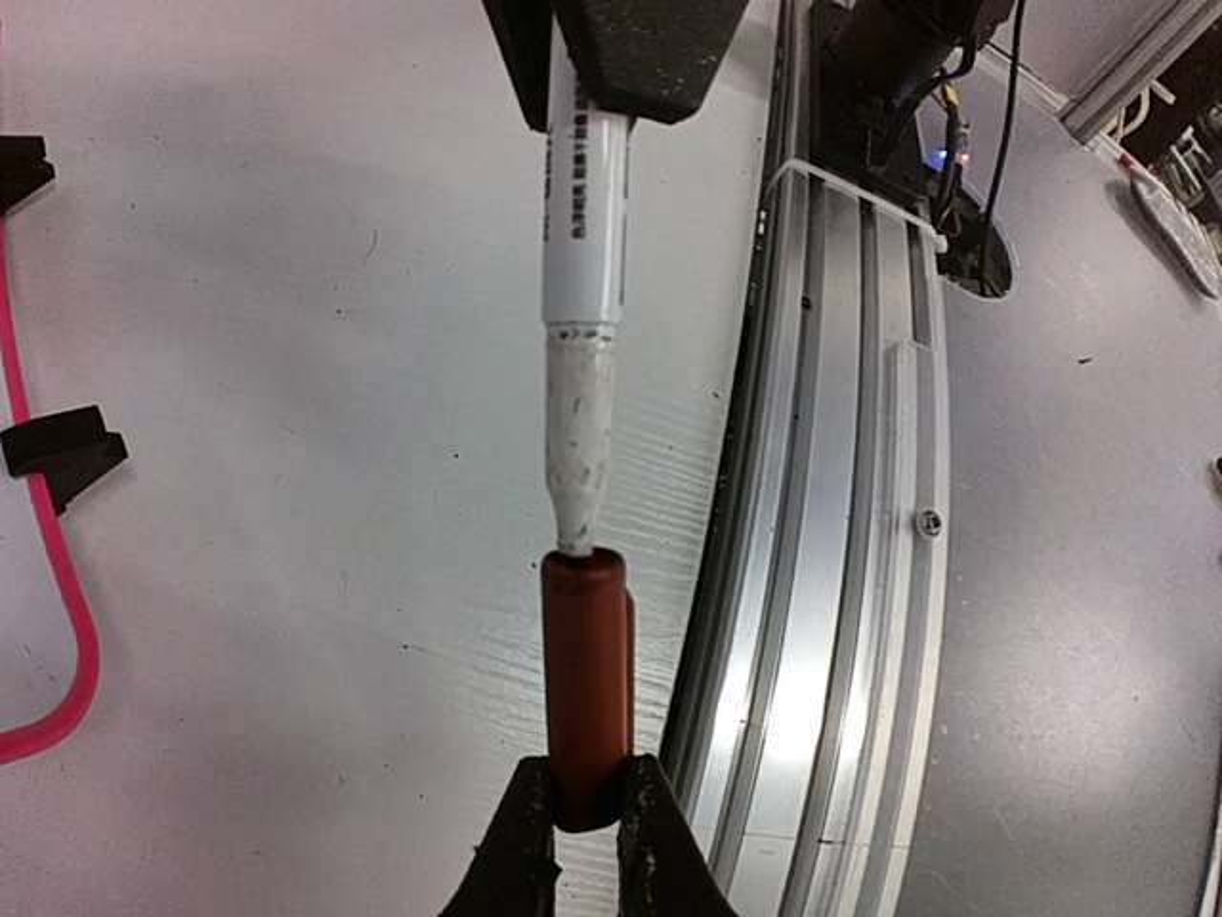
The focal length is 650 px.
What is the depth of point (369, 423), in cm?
20.5
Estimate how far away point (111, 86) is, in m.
0.228
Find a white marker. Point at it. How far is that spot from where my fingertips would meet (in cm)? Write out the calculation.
Where the fingertips would meet: at (596, 776), depth ≈ 9.4 cm
White marker: at (587, 138), depth ≈ 7.0 cm
Forward = object depth − fingertip depth = 7.0 − 9.4 = -2.4 cm
Right of the fingertips ≈ -0.1 cm
Down from the fingertips ≈ -8.8 cm
Straight-line distance = √(forward² + right² + down²) = √((-2.4)² + (-0.1)² + (-8.8)²) = 9.1 cm
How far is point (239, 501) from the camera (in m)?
0.185
